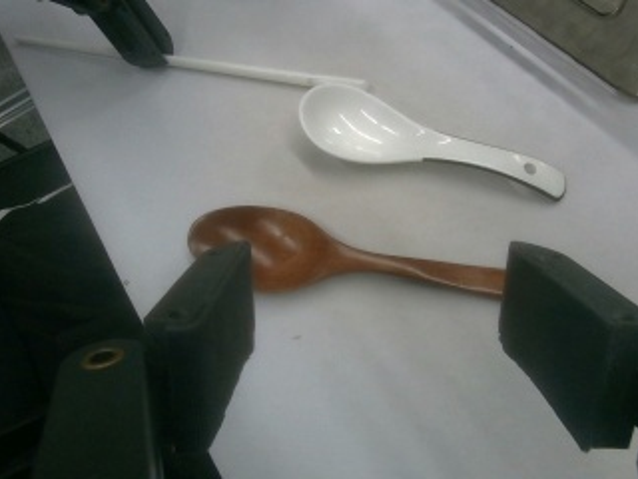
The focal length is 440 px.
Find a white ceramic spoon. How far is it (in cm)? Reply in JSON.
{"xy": [357, 128], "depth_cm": 22.0}
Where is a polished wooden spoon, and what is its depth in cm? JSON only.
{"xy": [300, 256], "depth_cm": 19.2}
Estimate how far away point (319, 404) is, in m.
0.18
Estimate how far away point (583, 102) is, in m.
0.23
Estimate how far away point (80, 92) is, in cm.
26.8
